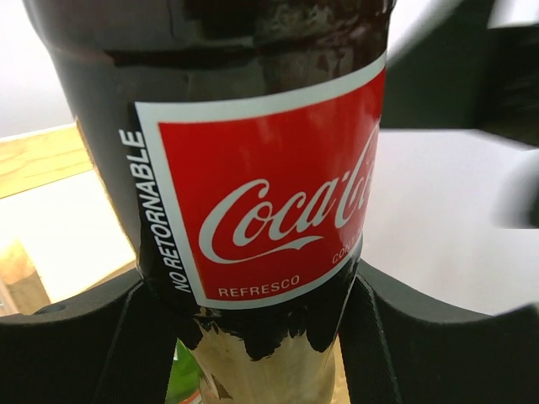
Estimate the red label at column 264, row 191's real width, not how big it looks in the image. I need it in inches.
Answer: 1.8 inches
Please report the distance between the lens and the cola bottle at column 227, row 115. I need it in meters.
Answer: 0.050 meters
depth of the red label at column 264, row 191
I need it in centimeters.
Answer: 5.9 centimeters
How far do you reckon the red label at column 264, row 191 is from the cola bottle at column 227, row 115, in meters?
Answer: 0.015 meters
